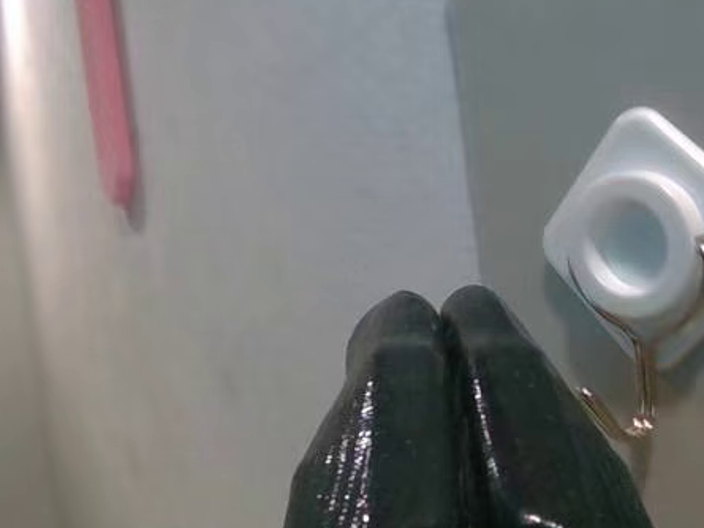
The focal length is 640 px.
(1) Where along the depth axis is the spot at pixel column 293, row 136, counting from the camera? Roughly is fine. Say it as you would aloud.
Solution: Twenty-eight centimetres.
(2) What's the distance to the spot at pixel column 336, row 19 from the camera position? Roughly is fine. Say it as you would aloud.
Solution: Twenty-four centimetres.
(3) From the camera, how far is the spot at pixel column 446, row 154? Roughly is fine. Say it as you would aloud.
Solution: Nineteen centimetres.
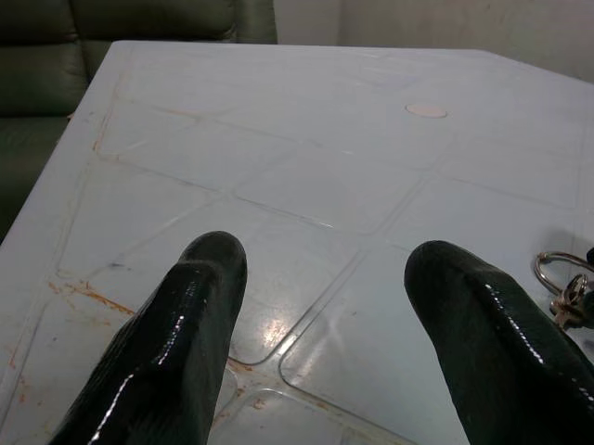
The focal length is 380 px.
(4) Where along the depth axis is the spot at pixel column 253, row 418, counting from the camera? Roughly is fine. Say it as you would aloud.
Solution: Fourteen centimetres.
(5) What's the distance to the spot at pixel column 500, row 273 from the camera position? Roughly is fine. Say it as you would aloud.
Solution: Eight centimetres.
(6) From the camera, how far is the spot at pixel column 277, row 299? Roughly is fine. Say it as you would aloud.
Solution: Nineteen centimetres.
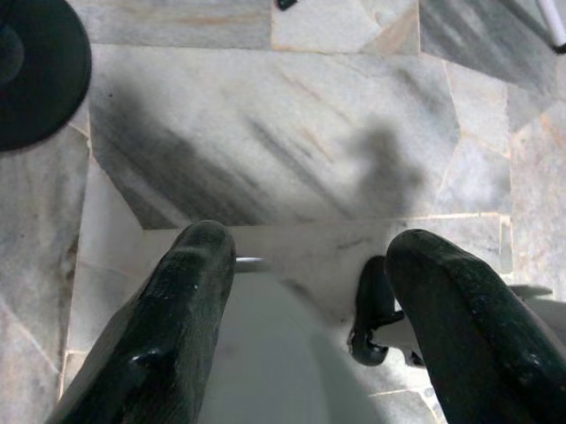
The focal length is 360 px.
(7) Where along the depth axis is the spot at pixel column 53, row 272, counting from the camera? Roughly is fine. Say it as you would aloud.
Solution: Fifty-eight centimetres.
(8) What's the distance to the spot at pixel column 195, row 141 from the camera position? Roughly is fine. Say it as you would aloud.
Solution: Sixty-three centimetres.
(9) From the camera, how far is the spot at pixel column 117, row 133? Roughly is fine. Say it as you would aloud.
Solution: Sixty-one centimetres.
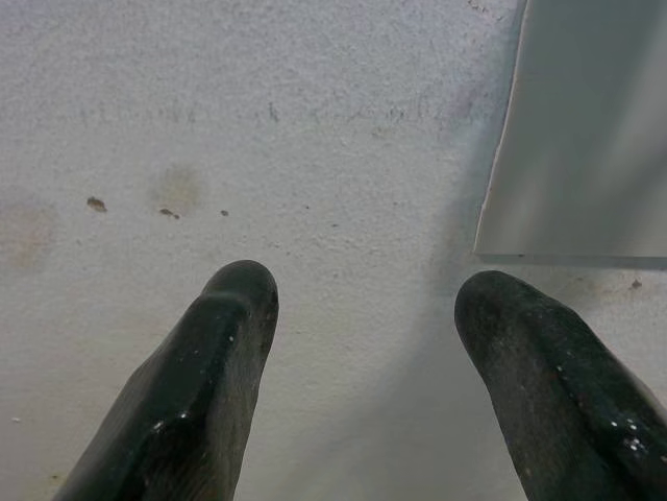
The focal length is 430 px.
(10) Where along the depth axis is the spot at pixel column 453, row 146, counting from the camera? Roughly is fine. Say it as you would aloud.
Solution: Nineteen centimetres.
(11) What's the distance to the spot at pixel column 175, row 63 from the camera position? Roughly is fine. Say it as you would aloud.
Solution: Seventeen centimetres.
(12) From the camera, how far is the spot at pixel column 473, row 313? Roughly is fine. Say it as you would aloud.
Solution: Ten centimetres.
